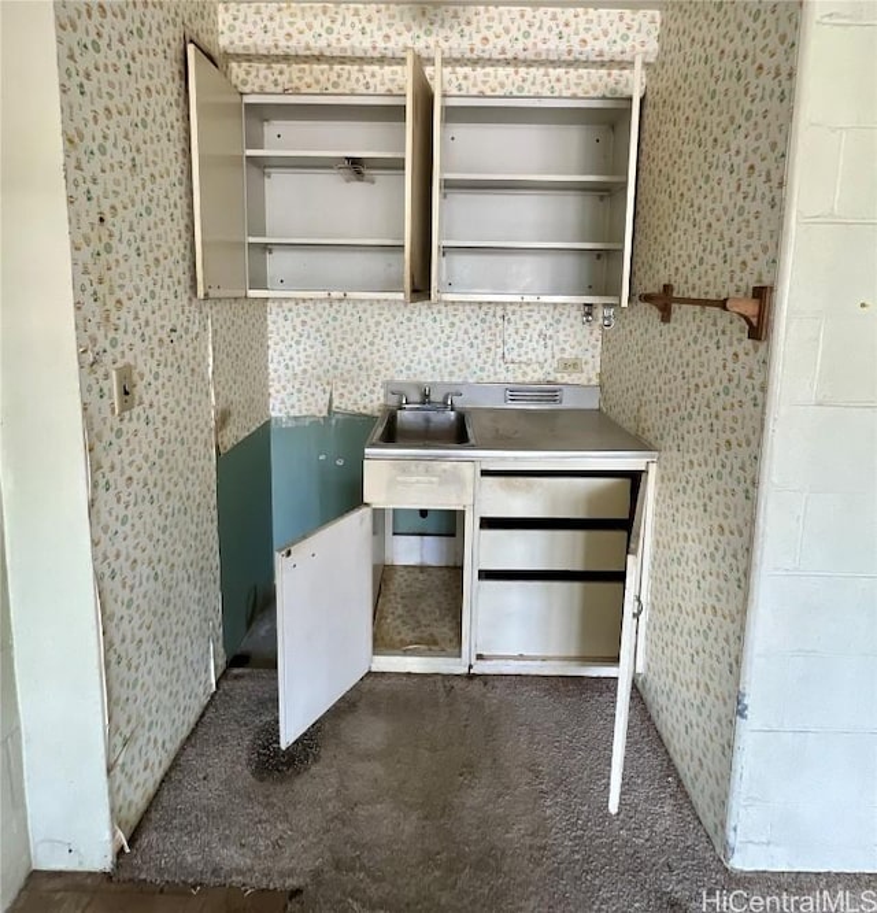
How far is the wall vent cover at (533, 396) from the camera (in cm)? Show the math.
Edges: (504, 394), (562, 396)
True size ≈ 25.7 cm
Size in the image = √((562 - 504)² + (396 - 394)²) = 58 px
Focal length ≈ 730 px
Distance = focal length · true size / size in the image = 730 · 25.7 / 58 = 323.5 cm
